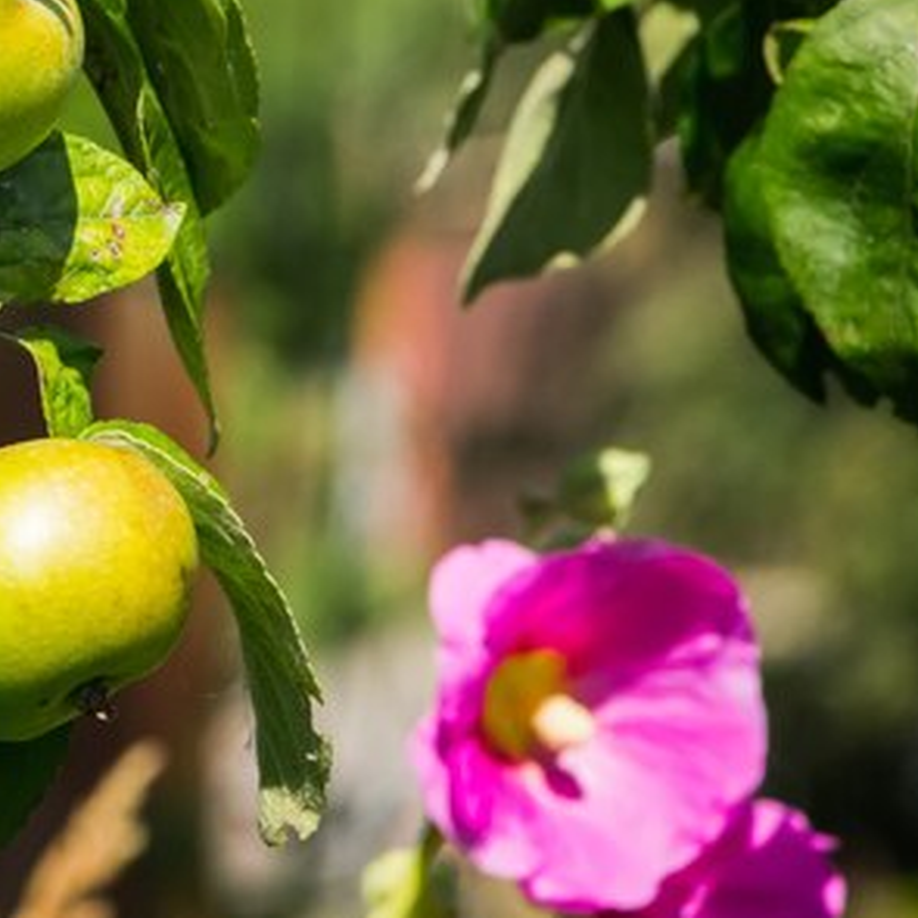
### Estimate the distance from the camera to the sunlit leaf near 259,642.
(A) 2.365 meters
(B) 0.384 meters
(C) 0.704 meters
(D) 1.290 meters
C

